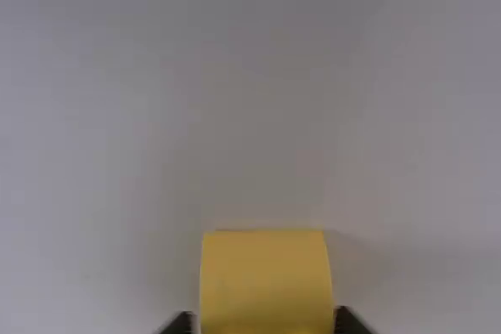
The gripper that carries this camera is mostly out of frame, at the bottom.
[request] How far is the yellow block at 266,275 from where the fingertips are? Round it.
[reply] roughly 1 inch
